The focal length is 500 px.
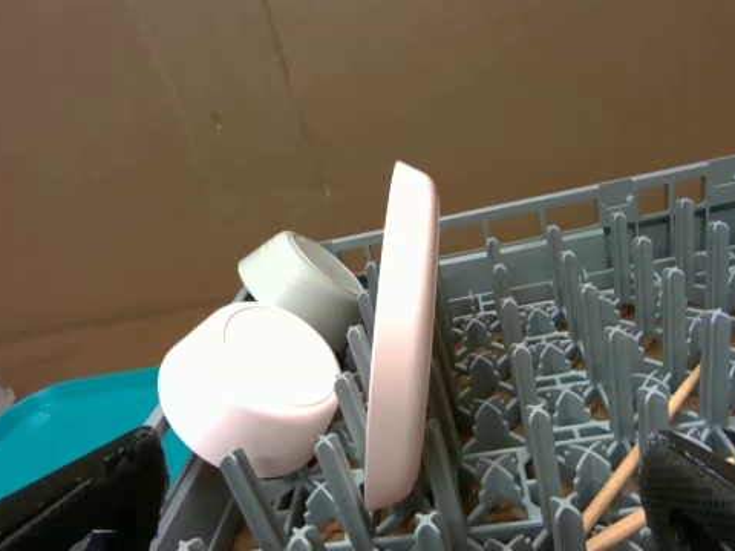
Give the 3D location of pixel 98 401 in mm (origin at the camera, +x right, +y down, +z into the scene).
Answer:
(-282, 133, 543)

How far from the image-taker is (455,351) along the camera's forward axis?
43.6 centimetres

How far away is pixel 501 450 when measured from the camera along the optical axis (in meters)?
0.314

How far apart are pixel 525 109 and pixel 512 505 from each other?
420mm

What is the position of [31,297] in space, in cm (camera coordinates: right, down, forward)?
(-49.7, 3.3, 76.9)

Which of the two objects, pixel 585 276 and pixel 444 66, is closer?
pixel 585 276

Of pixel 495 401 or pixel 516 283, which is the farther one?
pixel 516 283

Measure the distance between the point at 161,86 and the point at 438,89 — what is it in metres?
0.323

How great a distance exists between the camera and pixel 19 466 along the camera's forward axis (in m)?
0.473

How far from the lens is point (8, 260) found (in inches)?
29.32

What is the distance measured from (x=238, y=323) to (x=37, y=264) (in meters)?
0.570

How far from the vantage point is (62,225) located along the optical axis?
703mm

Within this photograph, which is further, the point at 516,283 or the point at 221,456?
the point at 516,283

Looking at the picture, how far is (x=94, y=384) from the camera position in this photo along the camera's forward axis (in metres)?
0.562

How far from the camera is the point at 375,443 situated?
0.199 meters

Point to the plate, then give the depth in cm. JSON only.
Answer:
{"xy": [406, 328], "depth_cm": 19.3}

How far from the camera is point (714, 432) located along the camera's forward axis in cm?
27.7

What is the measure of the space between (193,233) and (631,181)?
528 millimetres
